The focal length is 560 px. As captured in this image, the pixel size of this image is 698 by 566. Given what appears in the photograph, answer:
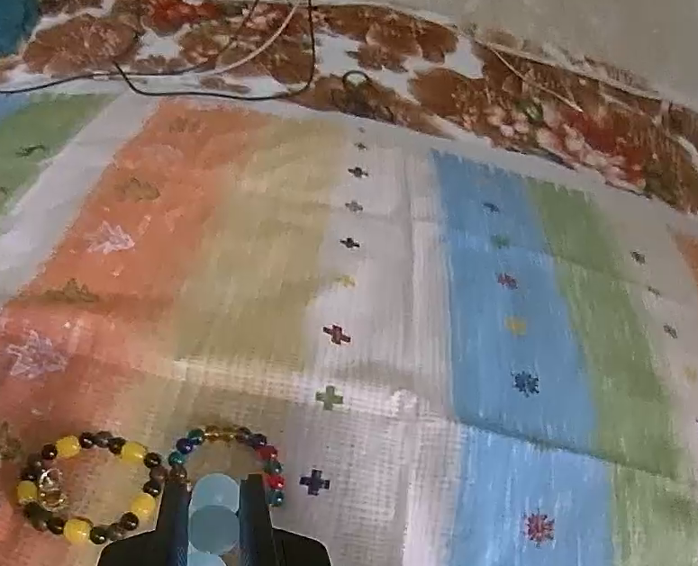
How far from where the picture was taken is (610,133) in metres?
0.769

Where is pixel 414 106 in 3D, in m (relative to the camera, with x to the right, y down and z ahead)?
(0.095, -0.237, 0.719)

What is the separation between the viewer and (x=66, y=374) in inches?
12.19

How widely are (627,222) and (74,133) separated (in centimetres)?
64.8

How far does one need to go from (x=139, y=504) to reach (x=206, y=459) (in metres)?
0.047

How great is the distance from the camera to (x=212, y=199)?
476 mm

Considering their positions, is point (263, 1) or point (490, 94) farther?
point (263, 1)

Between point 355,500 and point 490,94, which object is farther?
point 490,94

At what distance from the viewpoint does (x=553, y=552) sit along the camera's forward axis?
285 millimetres

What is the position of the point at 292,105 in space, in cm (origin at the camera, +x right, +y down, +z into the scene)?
(-6.1, -21.9, 65.7)

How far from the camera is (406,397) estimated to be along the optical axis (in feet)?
1.107

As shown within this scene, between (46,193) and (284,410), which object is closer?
(284,410)

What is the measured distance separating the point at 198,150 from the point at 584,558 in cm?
48.4

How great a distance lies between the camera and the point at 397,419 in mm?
329

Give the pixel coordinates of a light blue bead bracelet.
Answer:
(211, 529)

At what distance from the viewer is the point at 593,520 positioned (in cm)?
30.6

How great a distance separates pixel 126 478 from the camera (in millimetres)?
269

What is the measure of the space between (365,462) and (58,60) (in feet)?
2.363

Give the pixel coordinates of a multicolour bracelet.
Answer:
(233, 453)
